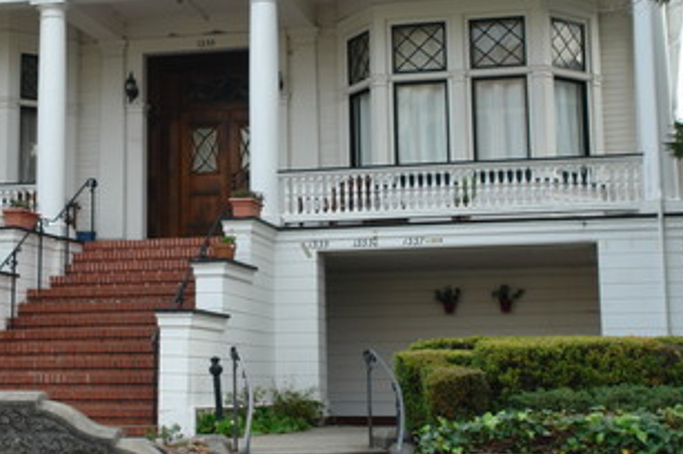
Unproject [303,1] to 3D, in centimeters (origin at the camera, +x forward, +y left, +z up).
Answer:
(2019, 57, 344)

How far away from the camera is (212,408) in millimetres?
15224

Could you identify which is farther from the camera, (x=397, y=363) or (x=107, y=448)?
(x=397, y=363)

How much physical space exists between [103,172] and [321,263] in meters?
4.60

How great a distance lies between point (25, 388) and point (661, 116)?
8910mm

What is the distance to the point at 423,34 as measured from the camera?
1990cm

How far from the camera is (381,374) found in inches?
788

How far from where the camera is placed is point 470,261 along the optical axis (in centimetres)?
1948

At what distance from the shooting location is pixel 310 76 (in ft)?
67.8

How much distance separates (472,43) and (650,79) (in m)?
2.94

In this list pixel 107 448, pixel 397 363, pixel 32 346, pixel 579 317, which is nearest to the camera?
pixel 107 448

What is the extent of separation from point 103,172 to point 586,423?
12.3 m

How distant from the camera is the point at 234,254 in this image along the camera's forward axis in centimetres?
1681

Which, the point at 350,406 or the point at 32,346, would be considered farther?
the point at 350,406

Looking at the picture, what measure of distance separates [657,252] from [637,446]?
25.0ft

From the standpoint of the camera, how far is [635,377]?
1231cm

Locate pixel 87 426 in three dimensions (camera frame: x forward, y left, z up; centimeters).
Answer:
(1095, 209, -164)

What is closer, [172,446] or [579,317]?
[172,446]

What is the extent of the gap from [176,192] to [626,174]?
7.20 m

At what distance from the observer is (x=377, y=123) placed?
1969 centimetres

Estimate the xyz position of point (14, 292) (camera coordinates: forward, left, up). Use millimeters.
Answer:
(17198, 4276, -875)

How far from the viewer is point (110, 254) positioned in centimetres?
1842

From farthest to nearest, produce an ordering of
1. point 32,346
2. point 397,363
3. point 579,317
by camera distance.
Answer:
point 579,317
point 32,346
point 397,363
